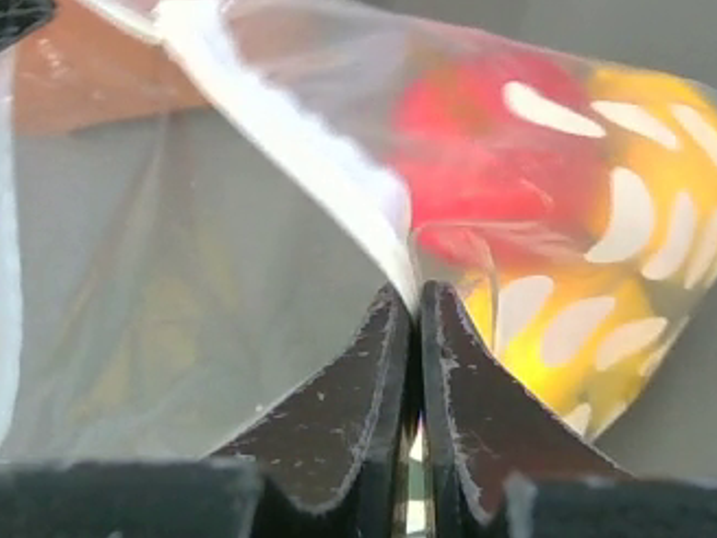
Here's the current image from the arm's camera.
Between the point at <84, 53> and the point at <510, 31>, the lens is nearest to the point at <84, 53>.
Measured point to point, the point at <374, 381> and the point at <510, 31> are 0.379 meters apart.
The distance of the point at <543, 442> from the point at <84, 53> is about 0.240 meters.
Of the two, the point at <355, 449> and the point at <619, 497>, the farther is the point at <355, 449>.
